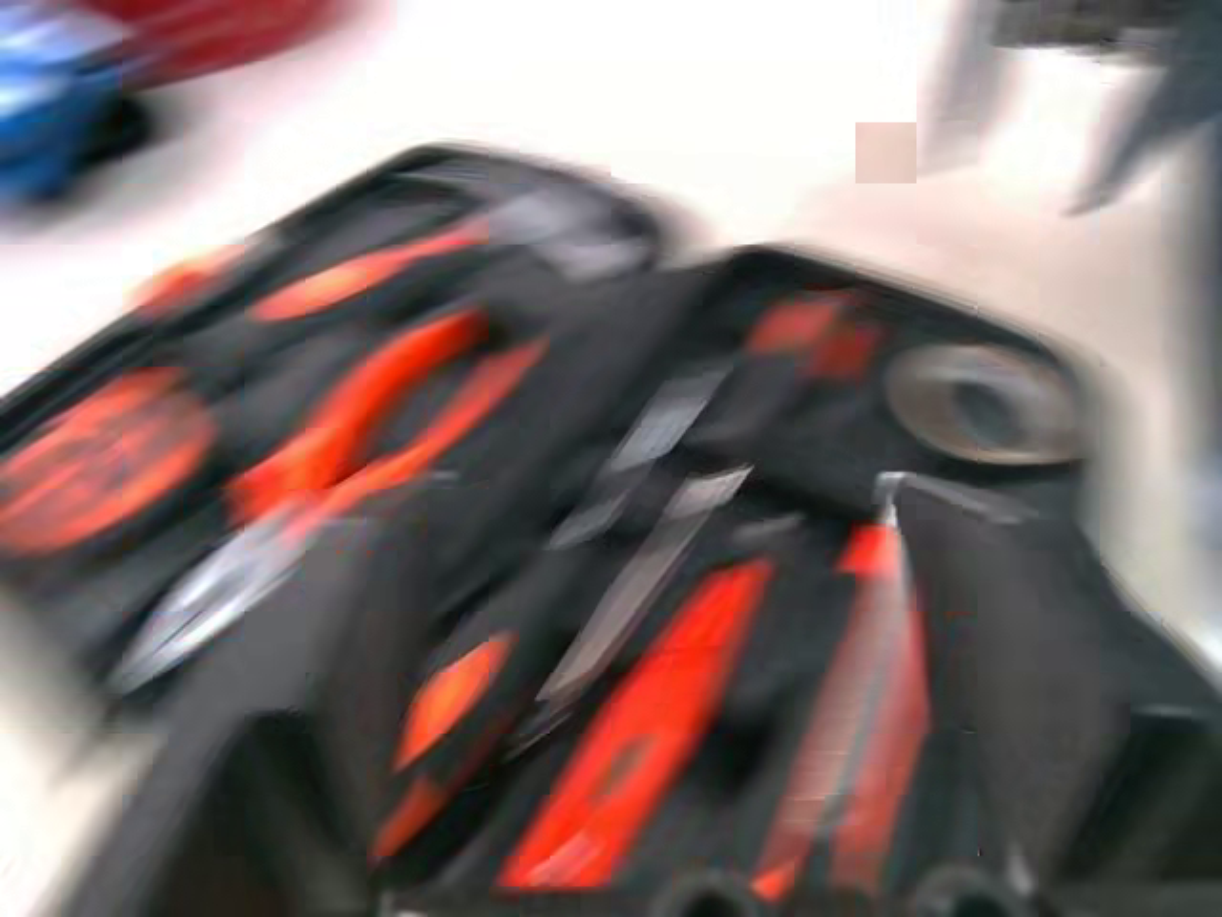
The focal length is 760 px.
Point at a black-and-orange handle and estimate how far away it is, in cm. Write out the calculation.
Position in the image: (642, 736)
Opposite edges: (606, 704), (689, 757)
Size in the image = sqrt((689 - 606)^2 + (757 - 704)^2) = 98 px
Actual size: about 2.2 cm
Distance = focal length * actual size / size in the image = 760 * 2.2 / 98 = 17.1 cm
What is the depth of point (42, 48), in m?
0.328
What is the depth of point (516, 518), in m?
0.200
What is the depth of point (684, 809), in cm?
15.7
